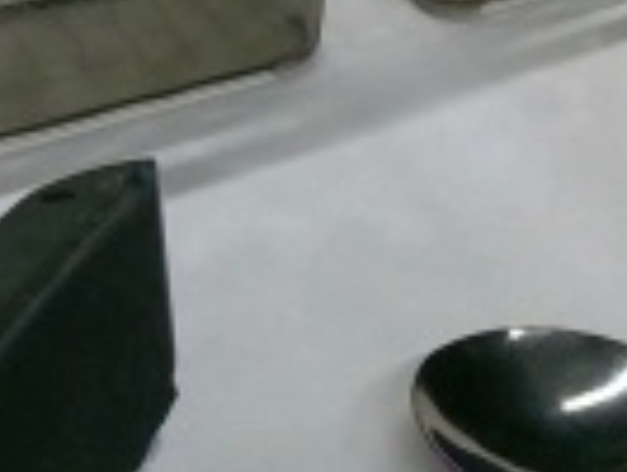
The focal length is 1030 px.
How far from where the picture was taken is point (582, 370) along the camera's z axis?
16.8cm

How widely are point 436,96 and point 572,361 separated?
0.262ft

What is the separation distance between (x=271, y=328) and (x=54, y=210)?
93 millimetres

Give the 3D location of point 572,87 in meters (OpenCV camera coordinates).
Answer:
(0.061, -0.035, 0.235)

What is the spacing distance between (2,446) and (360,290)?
0.397 ft

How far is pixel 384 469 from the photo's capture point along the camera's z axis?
0.164 m

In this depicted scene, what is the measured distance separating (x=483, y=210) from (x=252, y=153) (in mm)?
48

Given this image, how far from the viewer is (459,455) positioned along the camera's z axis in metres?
0.152

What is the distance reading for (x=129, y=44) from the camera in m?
0.201

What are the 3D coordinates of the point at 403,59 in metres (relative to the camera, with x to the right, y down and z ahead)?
(0.021, -0.041, 0.236)

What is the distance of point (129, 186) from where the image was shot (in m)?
0.095

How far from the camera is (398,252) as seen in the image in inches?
7.69

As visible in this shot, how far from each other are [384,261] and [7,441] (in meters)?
0.127

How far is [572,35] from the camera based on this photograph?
0.816 ft

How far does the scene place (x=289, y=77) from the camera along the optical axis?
0.228m

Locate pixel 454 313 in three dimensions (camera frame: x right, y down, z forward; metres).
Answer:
(0.026, 0.014, 0.186)

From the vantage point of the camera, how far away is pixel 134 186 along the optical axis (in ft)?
0.312
